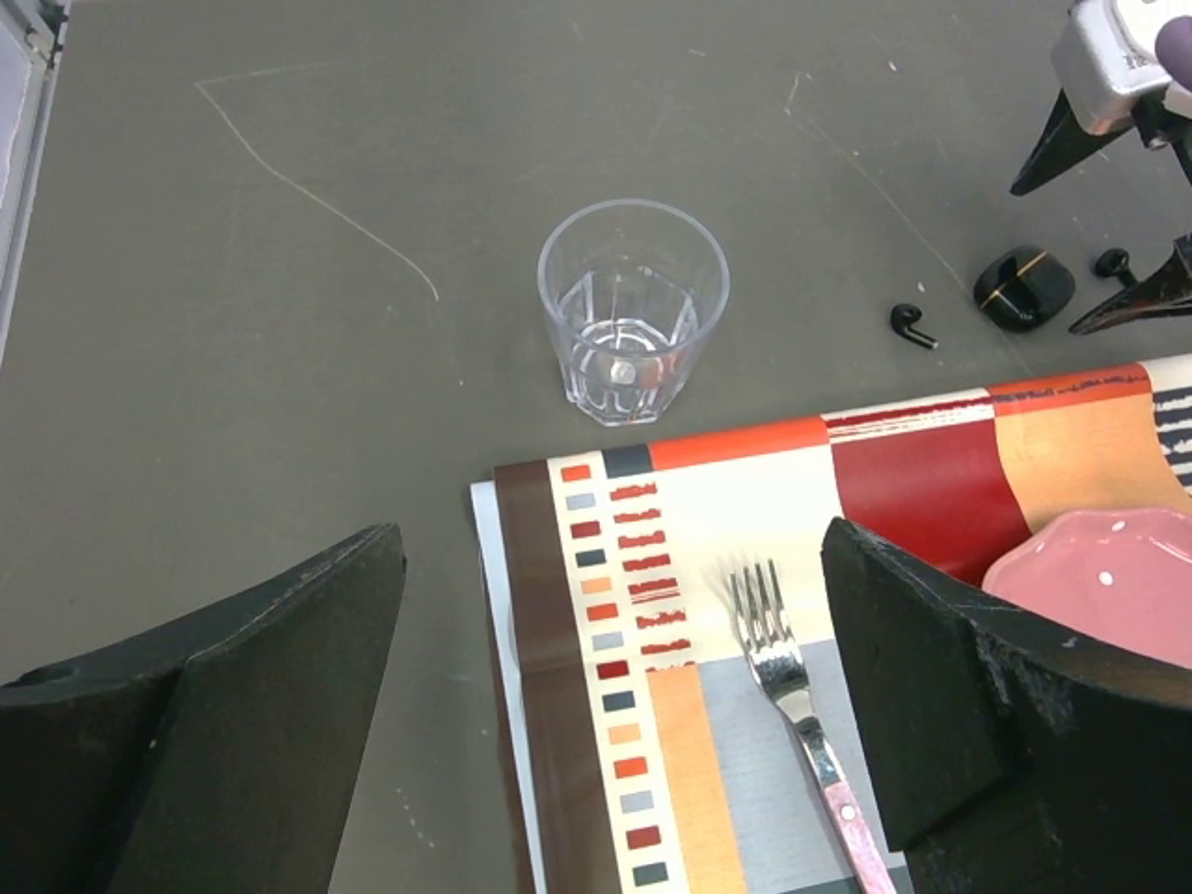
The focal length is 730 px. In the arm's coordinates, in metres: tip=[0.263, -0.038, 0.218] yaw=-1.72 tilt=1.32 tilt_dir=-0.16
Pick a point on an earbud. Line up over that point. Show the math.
Earbud: at (904, 315)
Going straight down, the gripper lands at: (596, 682)
Error right in the image ≈ 0.172 m
Error up in the image ≈ 0.197 m
Image right, in the arm's axes = (cos(yaw), sin(yaw)) = (cos(-1.72), sin(-1.72)) = (-0.149, -0.989)
Image up, in the arm's axes = (-sin(yaw), cos(yaw)) = (0.989, -0.149)
Move = error right × image right + error up × image up = 0.172 × (-0.149, -0.989) + 0.197 × (0.989, -0.149) = (0.169, -0.199) m
Target = tip + move = (0.263, -0.038) + (0.169, -0.199) = (0.432, -0.237) m
Length of the move = √(0.169² + (-0.199)²) = 0.261 m
Lined up to begin with (within 0.02 m)? 0.261 ≥ 0.02, so no
